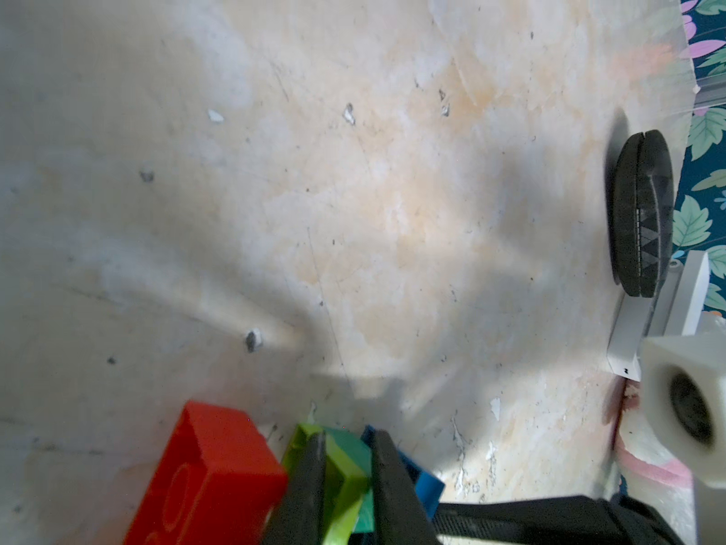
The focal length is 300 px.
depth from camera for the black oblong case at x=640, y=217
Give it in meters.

0.274

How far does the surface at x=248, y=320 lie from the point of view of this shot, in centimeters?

9.5

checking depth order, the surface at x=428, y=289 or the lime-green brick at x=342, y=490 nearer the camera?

lime-green brick at x=342, y=490

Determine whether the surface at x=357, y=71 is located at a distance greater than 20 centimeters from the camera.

no

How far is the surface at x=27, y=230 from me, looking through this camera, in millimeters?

63

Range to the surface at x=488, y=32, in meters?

0.154

